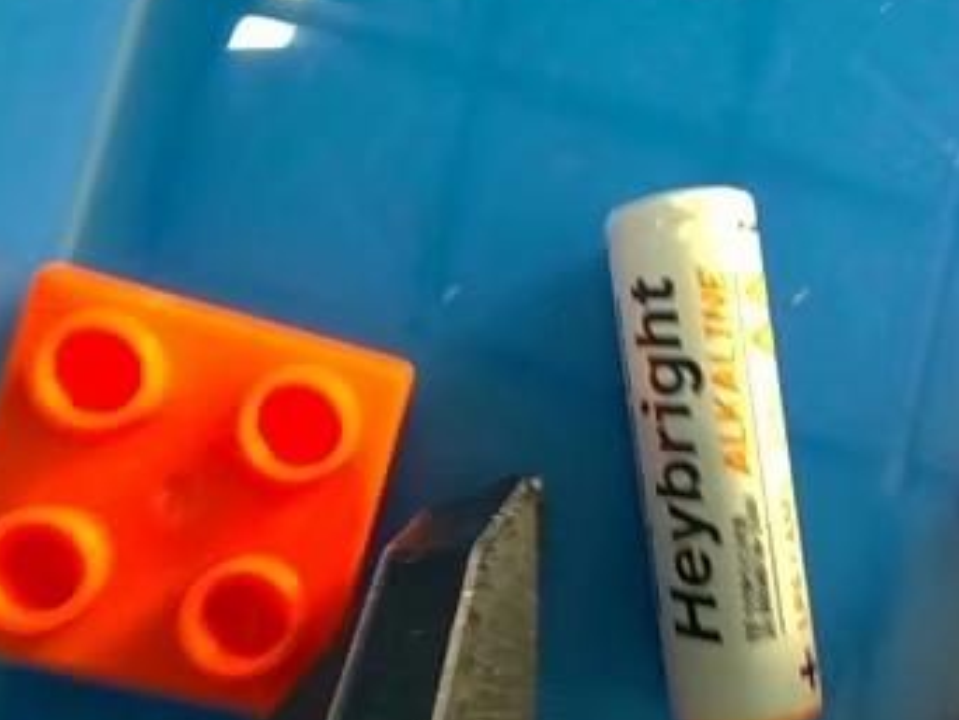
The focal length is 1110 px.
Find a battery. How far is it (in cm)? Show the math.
Pixel: (713, 466)
Opposite edges: (640, 474), (790, 454)
Span in the image = sqrt((790 - 640)^2 + (474 - 454)^2) = 151 px
Actual span: about 1.4 cm
Depth = focal length * actual span / span in the image = 1110 * 1.4 / 151 = 10.3 cm
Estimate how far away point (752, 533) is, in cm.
10.1
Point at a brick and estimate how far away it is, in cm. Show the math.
Pixel: (178, 514)
Opposite edges: (119, 686), (226, 308)
Span in the image = sqrt((226 - 119)^2 + (686 - 308)^2) = 393 px
Actual span: about 3.1 cm
Depth = focal length * actual span / span in the image = 1110 * 3.1 / 393 = 8.8 cm
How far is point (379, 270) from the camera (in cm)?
10.9
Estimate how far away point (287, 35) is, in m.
0.108
